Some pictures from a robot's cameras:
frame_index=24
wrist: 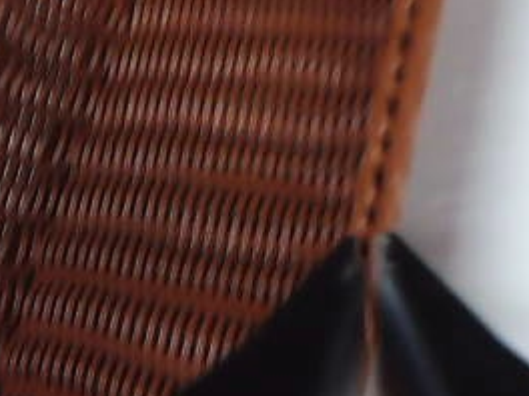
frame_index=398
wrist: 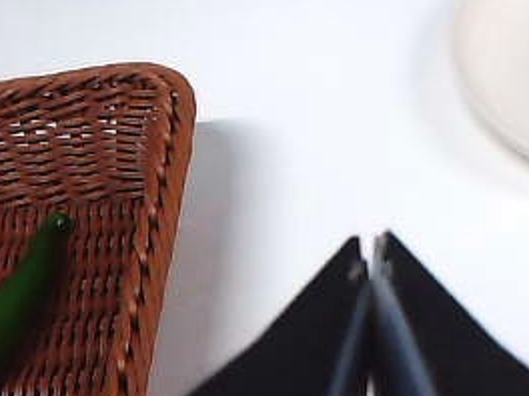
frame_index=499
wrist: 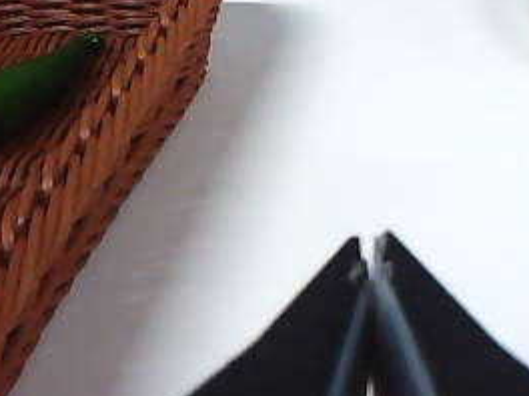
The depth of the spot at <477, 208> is 29.5 cm.
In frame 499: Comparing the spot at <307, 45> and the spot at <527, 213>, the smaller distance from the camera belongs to the spot at <527, 213>.
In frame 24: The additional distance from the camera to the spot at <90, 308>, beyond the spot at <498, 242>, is 4.7 cm.
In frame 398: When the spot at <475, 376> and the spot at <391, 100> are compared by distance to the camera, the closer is the spot at <475, 376>.
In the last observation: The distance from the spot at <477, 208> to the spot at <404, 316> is 20.0 cm.
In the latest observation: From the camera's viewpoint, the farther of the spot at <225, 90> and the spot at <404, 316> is the spot at <225, 90>.
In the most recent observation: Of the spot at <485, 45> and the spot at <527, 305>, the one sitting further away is the spot at <485, 45>.
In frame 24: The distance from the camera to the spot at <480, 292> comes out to 29.4 cm.
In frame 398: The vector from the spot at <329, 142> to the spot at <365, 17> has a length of 9.6 cm.
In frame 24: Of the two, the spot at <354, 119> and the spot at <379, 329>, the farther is the spot at <354, 119>.
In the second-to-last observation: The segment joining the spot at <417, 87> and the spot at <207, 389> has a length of 37.1 cm.
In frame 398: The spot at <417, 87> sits 44.4 cm from the camera.
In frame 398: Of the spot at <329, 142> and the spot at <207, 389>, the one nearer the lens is the spot at <207, 389>.
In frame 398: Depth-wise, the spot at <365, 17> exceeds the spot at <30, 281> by 11.4 cm.
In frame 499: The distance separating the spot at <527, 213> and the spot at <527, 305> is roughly 4.1 cm.
